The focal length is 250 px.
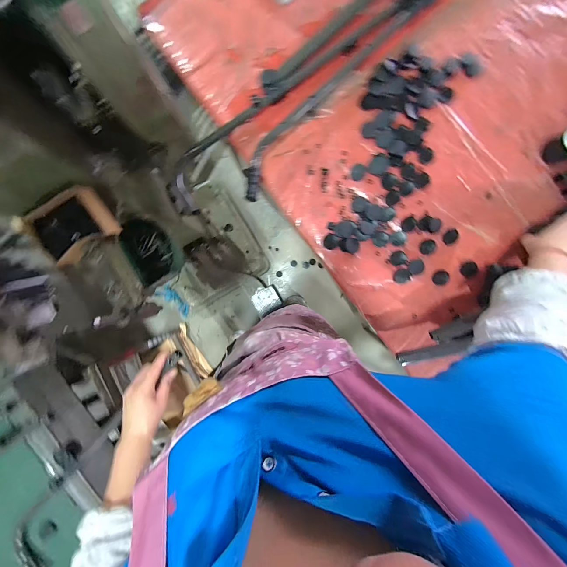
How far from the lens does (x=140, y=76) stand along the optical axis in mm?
370

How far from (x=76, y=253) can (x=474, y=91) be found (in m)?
0.870

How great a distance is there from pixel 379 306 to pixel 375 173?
289mm

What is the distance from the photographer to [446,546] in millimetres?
133

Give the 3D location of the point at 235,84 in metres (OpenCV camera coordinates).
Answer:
(-0.106, -0.437, 0.560)

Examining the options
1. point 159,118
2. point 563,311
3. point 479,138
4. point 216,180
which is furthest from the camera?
point 216,180

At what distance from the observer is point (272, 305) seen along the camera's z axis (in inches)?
48.47

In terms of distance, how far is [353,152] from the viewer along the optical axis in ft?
1.800

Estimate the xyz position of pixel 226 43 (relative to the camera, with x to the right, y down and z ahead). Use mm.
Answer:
(-123, -518, 551)

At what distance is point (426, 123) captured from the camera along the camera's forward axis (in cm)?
55.1

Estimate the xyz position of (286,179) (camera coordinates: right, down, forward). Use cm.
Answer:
(0.7, -22.5, 55.2)

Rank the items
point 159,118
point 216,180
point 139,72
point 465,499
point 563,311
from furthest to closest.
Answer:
point 216,180
point 159,118
point 139,72
point 563,311
point 465,499

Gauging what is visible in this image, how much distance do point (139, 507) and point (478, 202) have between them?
0.736 metres

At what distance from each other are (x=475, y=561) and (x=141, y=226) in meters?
0.689

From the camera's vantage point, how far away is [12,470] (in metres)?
0.574

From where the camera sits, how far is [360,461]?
0.639ft

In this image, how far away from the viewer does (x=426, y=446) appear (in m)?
0.189

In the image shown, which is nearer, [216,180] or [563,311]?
[563,311]

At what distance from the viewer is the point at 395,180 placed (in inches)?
21.43

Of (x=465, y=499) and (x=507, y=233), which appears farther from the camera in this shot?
(x=507, y=233)

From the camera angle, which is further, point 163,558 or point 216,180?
point 216,180

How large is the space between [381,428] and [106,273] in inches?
20.80

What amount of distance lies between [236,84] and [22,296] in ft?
1.927
